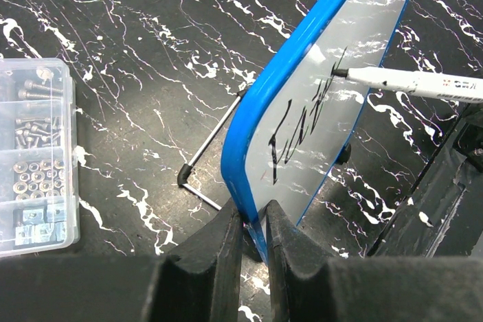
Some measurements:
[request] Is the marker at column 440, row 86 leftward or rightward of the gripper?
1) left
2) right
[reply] 2
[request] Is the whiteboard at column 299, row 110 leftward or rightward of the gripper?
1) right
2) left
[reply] 1
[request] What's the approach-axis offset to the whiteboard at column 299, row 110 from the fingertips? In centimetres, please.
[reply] 0.5 cm.
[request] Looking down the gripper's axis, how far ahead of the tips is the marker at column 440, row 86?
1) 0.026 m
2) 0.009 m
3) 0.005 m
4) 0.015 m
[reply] 1
